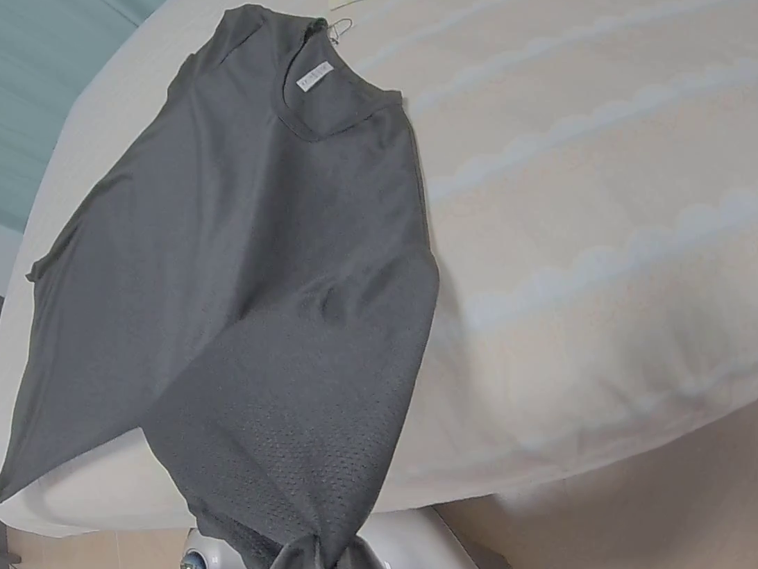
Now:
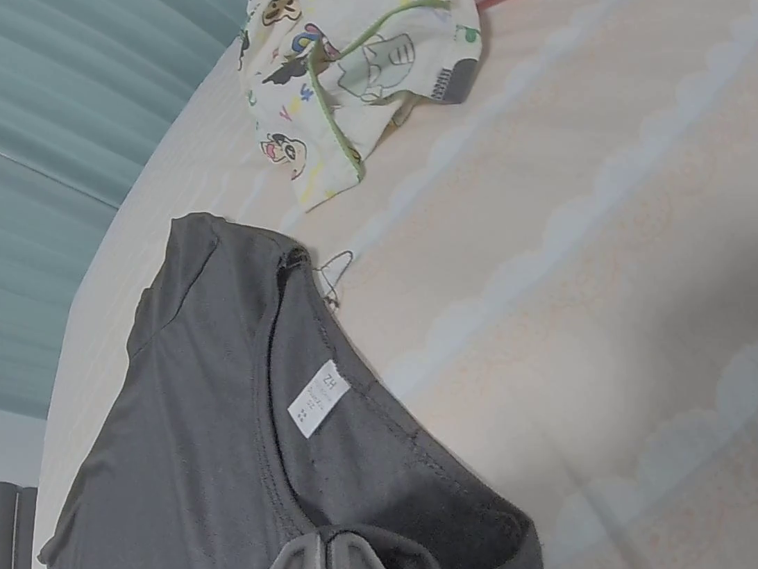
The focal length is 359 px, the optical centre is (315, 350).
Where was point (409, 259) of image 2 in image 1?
[379, 27]
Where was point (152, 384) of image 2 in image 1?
[189, 105]
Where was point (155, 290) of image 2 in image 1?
[201, 52]
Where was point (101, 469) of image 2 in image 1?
[118, 184]
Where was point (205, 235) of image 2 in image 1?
[254, 18]
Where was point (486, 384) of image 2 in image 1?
[396, 63]
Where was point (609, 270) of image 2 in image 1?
[461, 30]
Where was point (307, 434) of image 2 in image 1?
[305, 88]
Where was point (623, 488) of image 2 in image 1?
[441, 87]
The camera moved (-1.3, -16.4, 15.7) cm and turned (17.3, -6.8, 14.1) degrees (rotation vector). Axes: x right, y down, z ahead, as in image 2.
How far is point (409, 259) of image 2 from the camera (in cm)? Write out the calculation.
In image 1: (379, 27)
Lens distortion: too large to triangulate
Depth by eye ≈ 15.4 cm
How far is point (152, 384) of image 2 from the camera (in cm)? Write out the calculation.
In image 1: (189, 105)
Lens distortion: too large to triangulate
Depth by eye ≈ 30.3 cm
